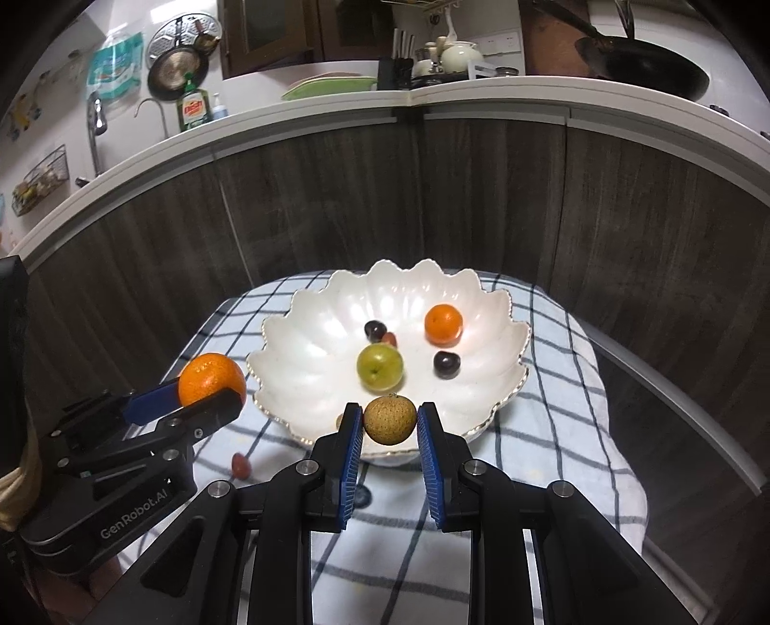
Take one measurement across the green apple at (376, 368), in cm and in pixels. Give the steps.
Actual span ≈ 4.6 cm
Opposite edges: (359, 377), (401, 356)
Apparent span = √((401 - 359)² + (377 - 356)²) = 47 px
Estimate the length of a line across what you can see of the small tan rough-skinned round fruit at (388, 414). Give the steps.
Actual span ≈ 2.1 cm
Opposite edges: (383, 396), (397, 443)
Apparent span = √((397 - 383)² + (443 - 396)²) = 49 px
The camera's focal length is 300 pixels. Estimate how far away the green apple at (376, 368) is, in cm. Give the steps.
Depth = focal length · actual span / apparent span = 300 · 4.6 / 47 = 29.4 cm
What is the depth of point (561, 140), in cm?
31.4
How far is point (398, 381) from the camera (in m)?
0.293
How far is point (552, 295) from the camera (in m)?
0.468
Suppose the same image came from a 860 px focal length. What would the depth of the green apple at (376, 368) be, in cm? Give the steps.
Depth = focal length · actual span / apparent span = 860 · 4.6 / 47 = 84.2 cm
